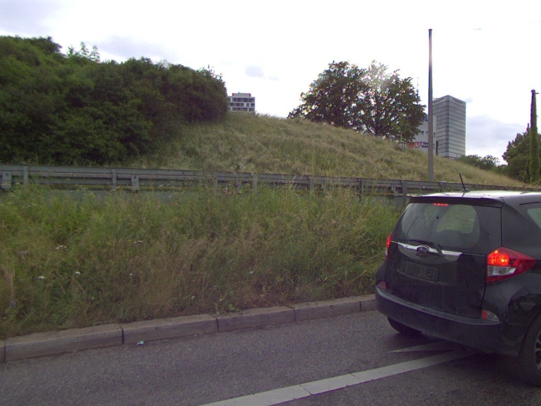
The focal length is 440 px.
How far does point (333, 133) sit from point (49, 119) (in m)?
24.5

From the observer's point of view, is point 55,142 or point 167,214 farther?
point 55,142

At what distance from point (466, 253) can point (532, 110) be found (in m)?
50.4

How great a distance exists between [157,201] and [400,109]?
46972mm

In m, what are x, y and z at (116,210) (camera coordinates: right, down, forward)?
(-2.19, 0.10, 6.30)

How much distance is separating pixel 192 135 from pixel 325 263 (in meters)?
23.5

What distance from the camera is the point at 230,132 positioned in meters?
31.4

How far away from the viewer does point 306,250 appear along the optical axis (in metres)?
6.86

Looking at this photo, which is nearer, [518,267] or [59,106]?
[518,267]

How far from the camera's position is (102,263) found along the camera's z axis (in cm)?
553

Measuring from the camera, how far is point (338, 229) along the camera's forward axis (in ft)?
23.9

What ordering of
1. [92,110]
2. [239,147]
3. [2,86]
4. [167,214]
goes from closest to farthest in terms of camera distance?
[167,214], [2,86], [92,110], [239,147]

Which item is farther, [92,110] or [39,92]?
[92,110]

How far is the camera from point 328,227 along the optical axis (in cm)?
722

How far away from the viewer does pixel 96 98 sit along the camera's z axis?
23304mm

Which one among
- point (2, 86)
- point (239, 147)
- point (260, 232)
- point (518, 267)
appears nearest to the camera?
point (518, 267)

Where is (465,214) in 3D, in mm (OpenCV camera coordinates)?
(1787, 101, 4040)

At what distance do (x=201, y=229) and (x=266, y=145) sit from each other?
24.7 m

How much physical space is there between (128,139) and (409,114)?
36.1 metres

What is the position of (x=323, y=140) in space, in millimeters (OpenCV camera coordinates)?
(4217, -4788, 35263)

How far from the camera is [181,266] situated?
5.56m

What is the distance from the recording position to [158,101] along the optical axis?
27015mm

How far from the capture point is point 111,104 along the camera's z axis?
2301 centimetres
